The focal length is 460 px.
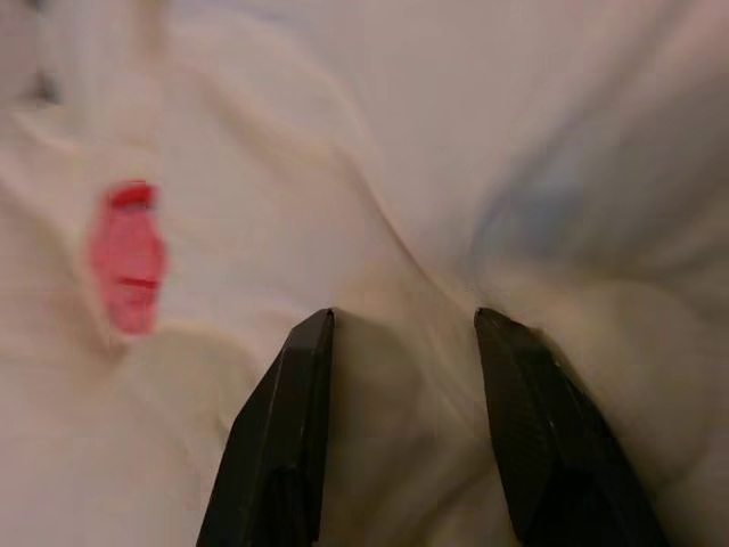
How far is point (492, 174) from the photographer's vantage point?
92mm

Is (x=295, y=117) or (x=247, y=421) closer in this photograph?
(x=247, y=421)

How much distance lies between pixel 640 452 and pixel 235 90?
12.6 centimetres

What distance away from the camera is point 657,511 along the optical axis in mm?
72

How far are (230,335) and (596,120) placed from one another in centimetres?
10.0

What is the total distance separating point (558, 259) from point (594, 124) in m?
0.03

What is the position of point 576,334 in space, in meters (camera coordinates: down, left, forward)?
(0.013, -0.043, 0.093)

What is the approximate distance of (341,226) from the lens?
11.3 cm

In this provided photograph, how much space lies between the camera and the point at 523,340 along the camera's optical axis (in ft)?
0.28

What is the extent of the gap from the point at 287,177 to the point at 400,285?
0.04m

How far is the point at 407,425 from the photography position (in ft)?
0.35

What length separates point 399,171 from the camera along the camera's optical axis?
0.348 ft

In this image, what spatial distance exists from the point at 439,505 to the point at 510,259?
5.4 cm

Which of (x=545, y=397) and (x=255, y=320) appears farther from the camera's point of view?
(x=255, y=320)

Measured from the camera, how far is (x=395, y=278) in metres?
0.11

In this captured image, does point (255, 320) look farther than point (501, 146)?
Yes

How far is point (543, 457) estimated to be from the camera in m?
0.07

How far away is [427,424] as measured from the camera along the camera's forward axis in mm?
105

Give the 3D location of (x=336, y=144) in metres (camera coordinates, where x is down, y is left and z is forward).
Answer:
(-0.031, 0.007, 0.115)

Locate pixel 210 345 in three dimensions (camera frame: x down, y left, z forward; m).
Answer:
(0.021, 0.043, 0.129)
